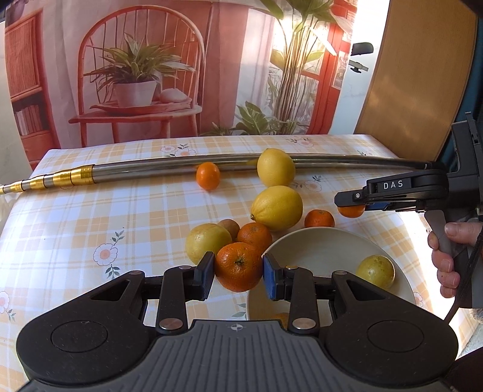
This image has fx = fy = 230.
**Question:** To pick up the yellow-green fruit near <277, 207>, how wide is it across (cm)? A rough figure will do.
**Answer:** Approximately 6 centimetres.

**Question:** Which one is deeper in the image, the yellow-green fruit near <277, 207> or the long metal pole?
**Answer:** The long metal pole.

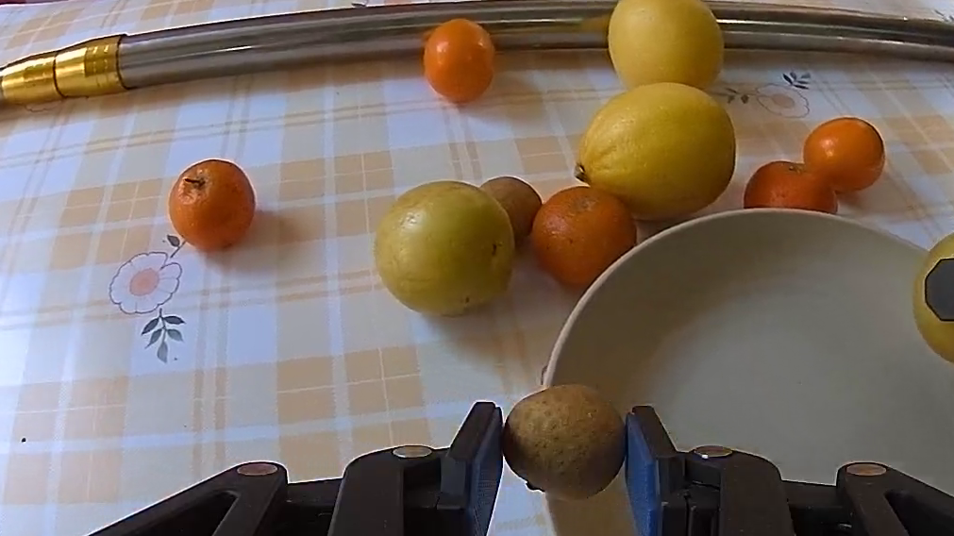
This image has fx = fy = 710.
**Question:** Which one is deeper in the image, the white plate or the long metal pole?
**Answer:** The long metal pole.

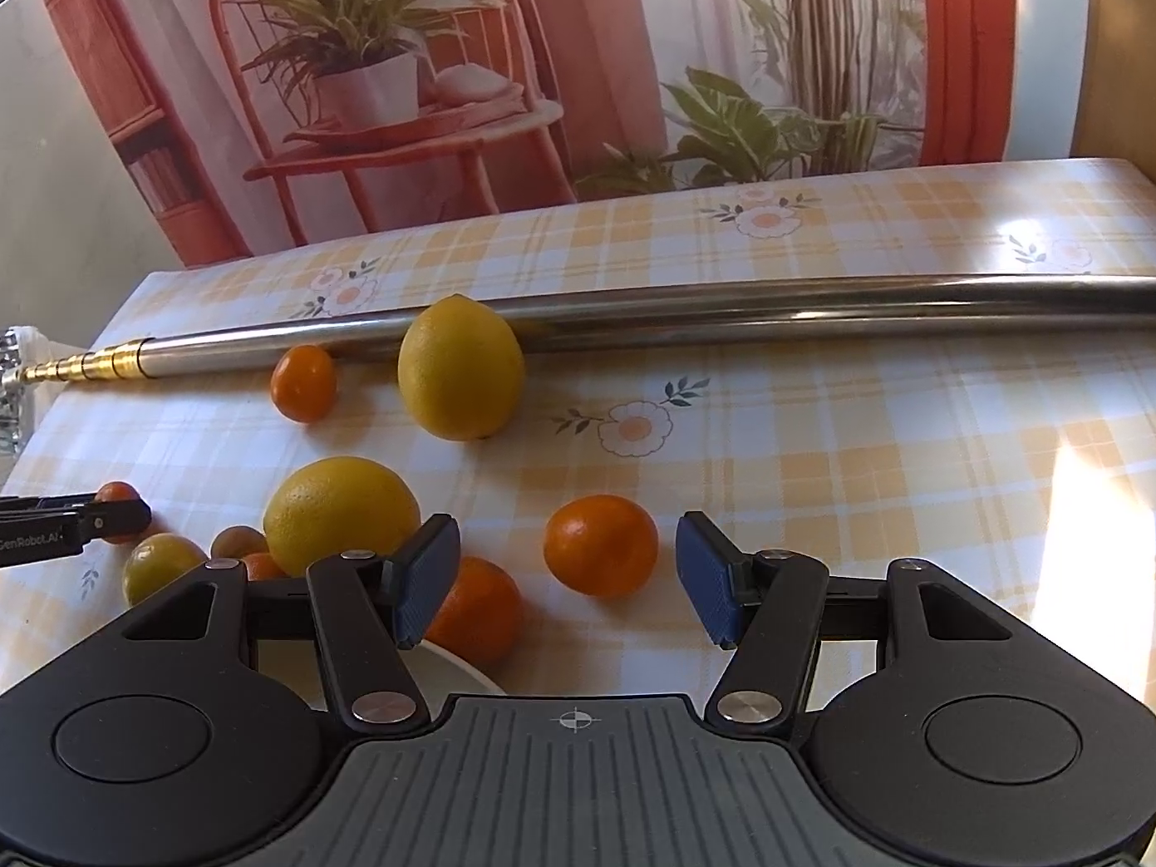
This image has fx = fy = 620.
**Question:** Which one is deeper in the image, the yellow-green round fruit near <160, 559> or the plate near <441, 674>?
**Answer:** The yellow-green round fruit.

